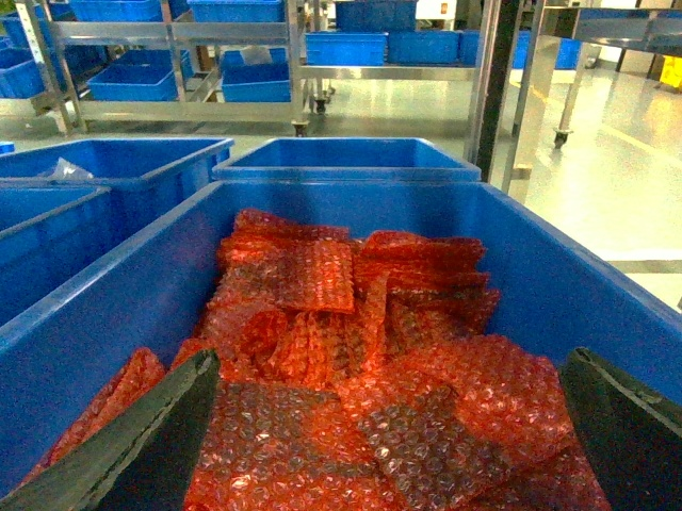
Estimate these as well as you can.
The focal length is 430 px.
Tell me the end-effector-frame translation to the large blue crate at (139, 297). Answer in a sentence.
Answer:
It's 0.163 metres left, 0.106 metres down and 0.178 metres forward in the gripper's frame.
